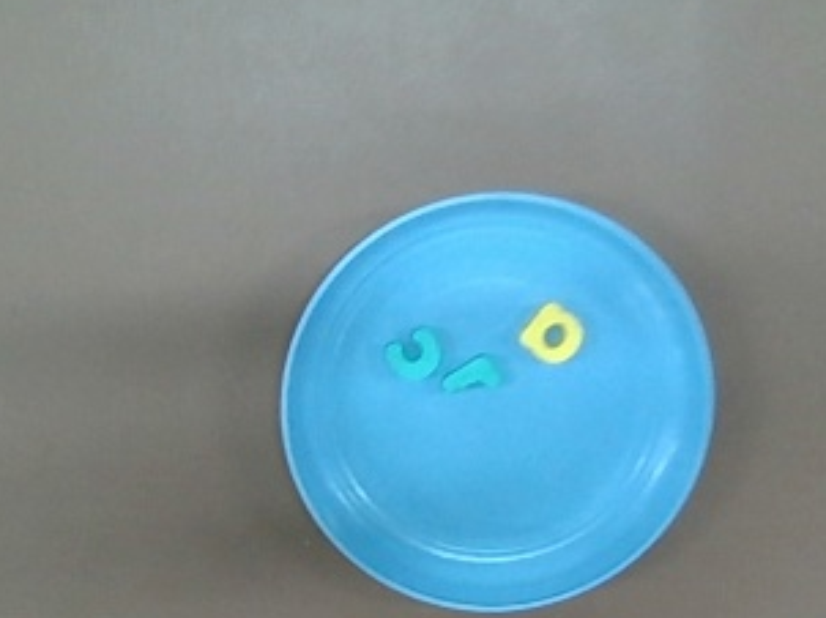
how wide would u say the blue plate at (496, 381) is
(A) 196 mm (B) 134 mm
A
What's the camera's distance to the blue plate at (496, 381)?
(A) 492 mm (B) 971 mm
A
